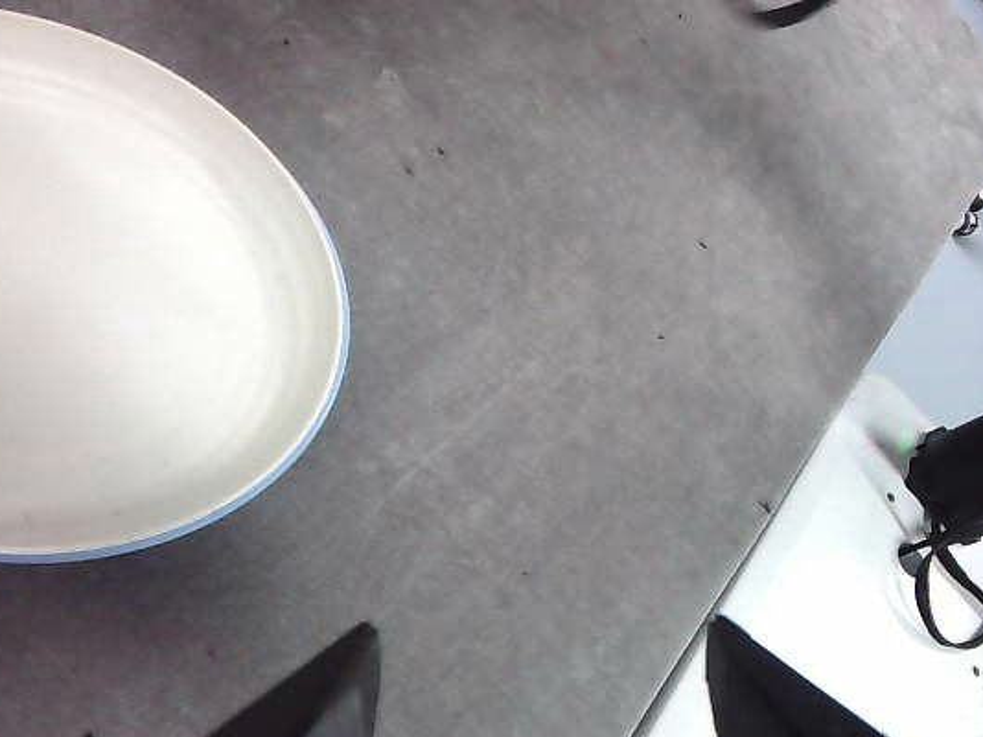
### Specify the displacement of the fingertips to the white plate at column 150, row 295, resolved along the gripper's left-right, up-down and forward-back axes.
14.9 centimetres to the left, 1.3 centimetres up, 20.8 centimetres forward

